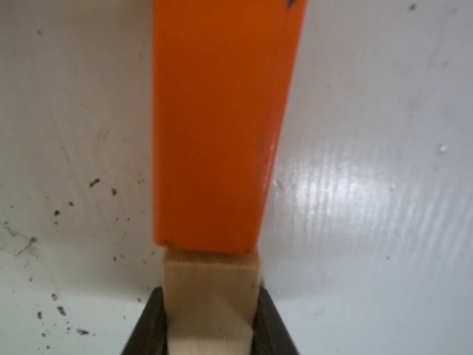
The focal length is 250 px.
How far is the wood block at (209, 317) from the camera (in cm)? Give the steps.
True size ≈ 2.7 cm
Opposite edges: (166, 317), (253, 318)
Apparent size = sqrt((253 - 166)^2 + (318 - 317)^2) = 87 px
Distance from the camera = focal length * true size / apparent size = 250 * 2.7 / 87 = 7.8 cm
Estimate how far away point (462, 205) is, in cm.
7.7
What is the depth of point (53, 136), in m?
0.074
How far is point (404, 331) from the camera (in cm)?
10.0
